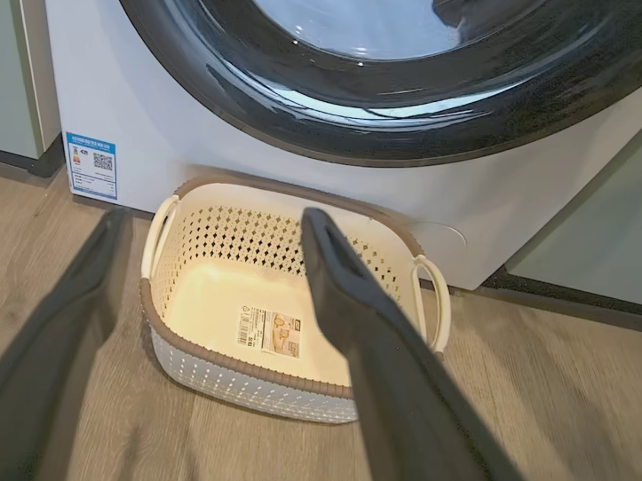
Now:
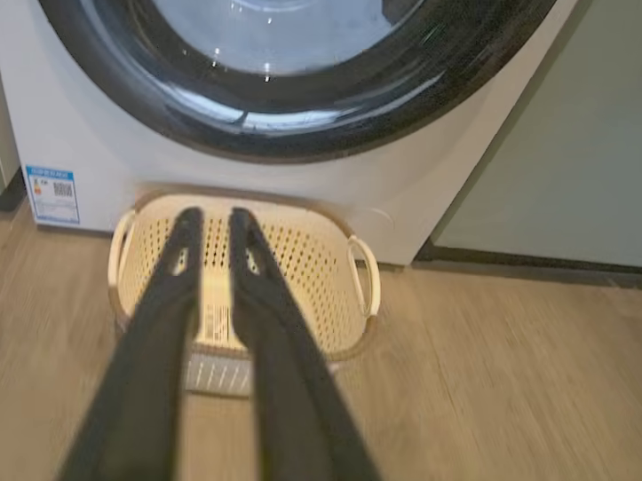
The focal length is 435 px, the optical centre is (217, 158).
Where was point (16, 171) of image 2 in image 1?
[56, 137]
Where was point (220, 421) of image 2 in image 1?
[243, 434]
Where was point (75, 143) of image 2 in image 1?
[120, 114]
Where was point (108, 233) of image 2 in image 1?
[147, 215]
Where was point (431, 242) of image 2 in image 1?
[506, 270]
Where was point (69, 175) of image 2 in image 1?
[111, 147]
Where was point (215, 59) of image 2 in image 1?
[296, 38]
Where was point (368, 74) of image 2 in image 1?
[473, 71]
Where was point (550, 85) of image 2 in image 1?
out of view
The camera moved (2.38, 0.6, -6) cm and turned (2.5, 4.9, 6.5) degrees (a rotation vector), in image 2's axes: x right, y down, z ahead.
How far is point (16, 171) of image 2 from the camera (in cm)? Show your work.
Same point in image 1: (56, 137)
Lens distortion: small
Corrected for the turn = (56, 137) rotated by (-2.5, -4.9, -6.5) degrees = (12, 177)
Disparity in y = 177 - 171 = 6 px, too small to triangulate
Depth by eye ~ 63.5 cm
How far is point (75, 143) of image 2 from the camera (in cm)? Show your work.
Same point in image 1: (120, 114)
Lens distortion: small
Corrected for the turn = (120, 114) rotated by (-2.5, -4.9, -6.5) degrees = (77, 146)
Disparity in y = 146 - 143 = 3 px, too small to triangulate
Depth by eye ~ 57.3 cm
